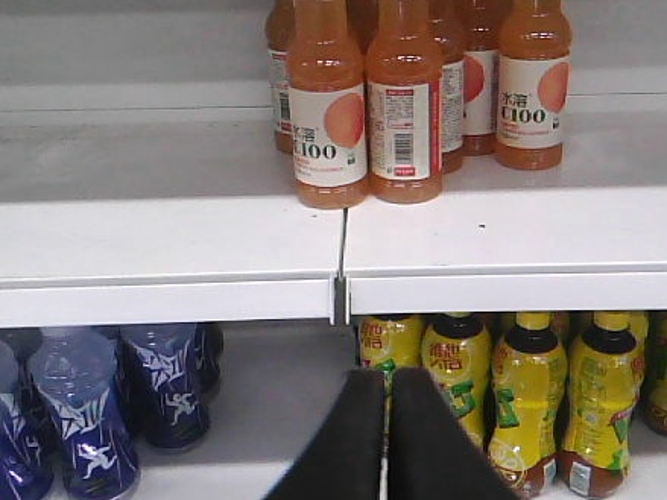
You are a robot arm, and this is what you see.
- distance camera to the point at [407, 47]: 586 millimeters
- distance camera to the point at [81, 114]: 860 millimeters
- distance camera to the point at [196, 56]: 828 millimeters
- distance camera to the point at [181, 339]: 780 millimeters
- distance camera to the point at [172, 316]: 563 millimeters
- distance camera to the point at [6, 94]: 862 millimeters
